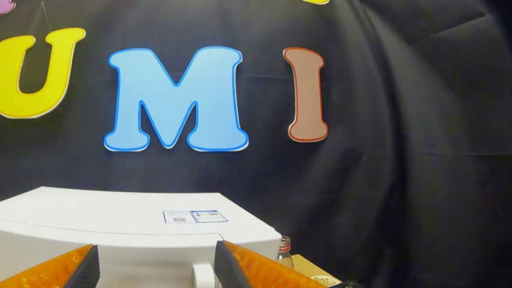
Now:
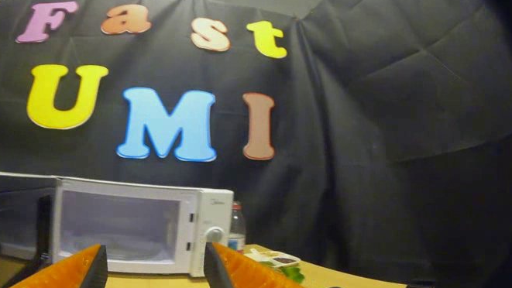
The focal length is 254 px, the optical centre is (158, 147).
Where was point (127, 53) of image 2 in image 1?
[111, 7]
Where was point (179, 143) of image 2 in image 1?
[193, 125]
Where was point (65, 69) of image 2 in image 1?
[32, 39]
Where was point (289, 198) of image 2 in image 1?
[346, 194]
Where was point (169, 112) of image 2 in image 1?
[175, 80]
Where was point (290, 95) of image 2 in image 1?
[342, 53]
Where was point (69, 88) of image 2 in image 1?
[37, 62]
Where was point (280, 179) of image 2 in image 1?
[336, 167]
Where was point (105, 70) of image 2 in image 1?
[82, 32]
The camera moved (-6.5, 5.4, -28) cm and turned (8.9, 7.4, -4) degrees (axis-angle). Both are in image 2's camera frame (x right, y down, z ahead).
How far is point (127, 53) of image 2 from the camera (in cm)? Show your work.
In image 1: (111, 7)
Lens distortion: too large to triangulate
Depth ≈ 96.6 cm
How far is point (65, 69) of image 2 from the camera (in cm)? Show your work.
In image 1: (32, 39)
Lens distortion: too large to triangulate
Depth ≈ 90.9 cm
